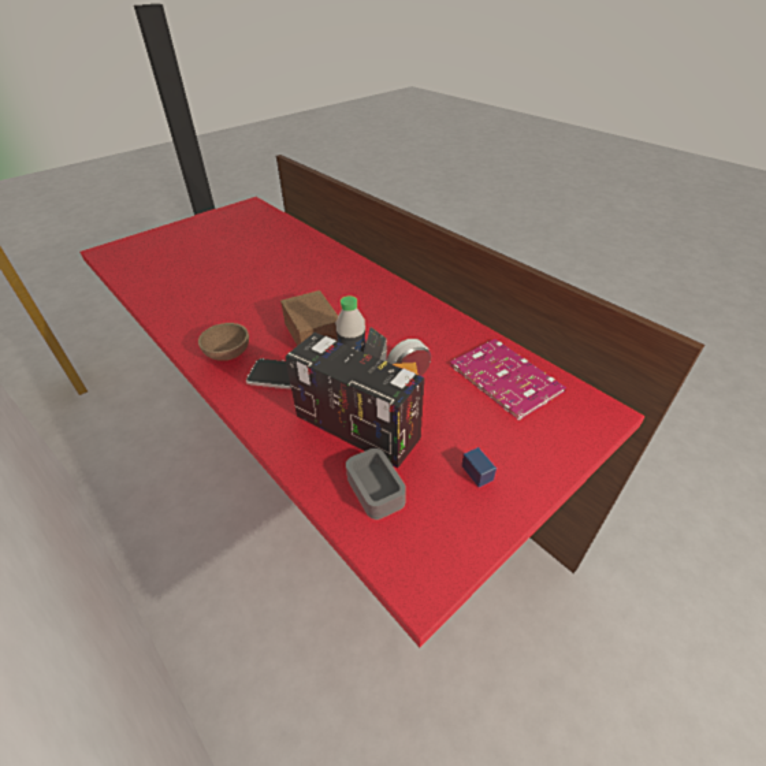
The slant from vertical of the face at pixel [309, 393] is 0 deg.
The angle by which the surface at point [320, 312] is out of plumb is 90 deg.
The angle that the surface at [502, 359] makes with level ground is 0 deg.
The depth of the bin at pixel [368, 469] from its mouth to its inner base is 2.8 cm.
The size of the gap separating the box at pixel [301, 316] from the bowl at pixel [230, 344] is 8.8 cm.
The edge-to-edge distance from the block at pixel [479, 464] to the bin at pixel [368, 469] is 11.3 cm.
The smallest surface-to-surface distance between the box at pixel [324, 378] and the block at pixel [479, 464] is 8.6 cm.
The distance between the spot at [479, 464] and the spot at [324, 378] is 27.8 cm.
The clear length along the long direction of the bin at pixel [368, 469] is 8.4 cm.
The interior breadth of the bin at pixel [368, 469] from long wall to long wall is 4.8 cm.
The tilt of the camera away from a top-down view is 47 deg.
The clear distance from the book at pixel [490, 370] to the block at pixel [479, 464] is 12.5 cm.
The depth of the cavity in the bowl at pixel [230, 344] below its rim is 3.5 cm.
